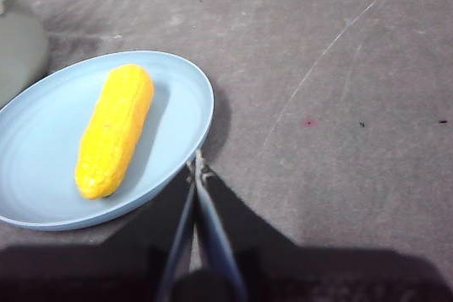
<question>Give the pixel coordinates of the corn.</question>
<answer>(115, 127)</answer>
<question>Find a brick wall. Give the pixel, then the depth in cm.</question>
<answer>The camera can't see the brick wall from here.</answer>
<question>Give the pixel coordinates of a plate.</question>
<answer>(30, 150)</answer>
